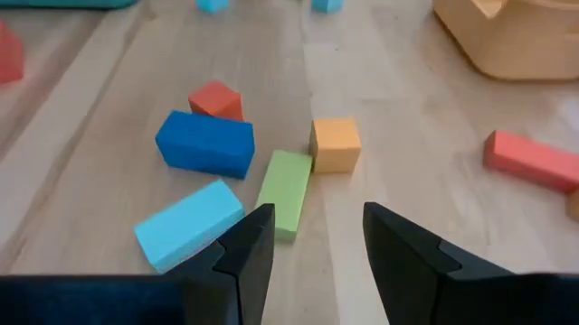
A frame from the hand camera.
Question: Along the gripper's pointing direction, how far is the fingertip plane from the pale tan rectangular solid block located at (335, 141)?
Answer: 3.9 inches.

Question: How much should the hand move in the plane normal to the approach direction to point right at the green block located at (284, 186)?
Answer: Left 0.6 inches, down 1.0 inches.

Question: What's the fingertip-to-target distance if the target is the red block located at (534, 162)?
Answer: 7.8 inches.

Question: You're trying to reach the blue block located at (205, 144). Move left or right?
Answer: Left.

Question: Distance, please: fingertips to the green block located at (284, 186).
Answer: 3.4 inches.

